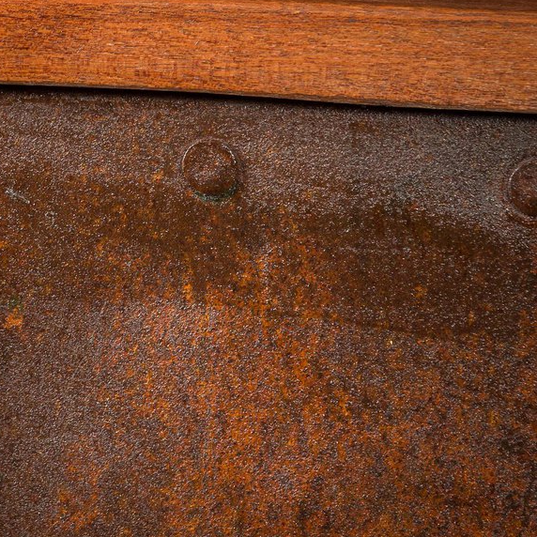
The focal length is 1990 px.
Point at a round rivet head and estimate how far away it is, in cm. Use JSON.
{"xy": [211, 169], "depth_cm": 79.5}
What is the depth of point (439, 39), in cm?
75.3
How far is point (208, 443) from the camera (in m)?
0.820
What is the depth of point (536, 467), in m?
0.794
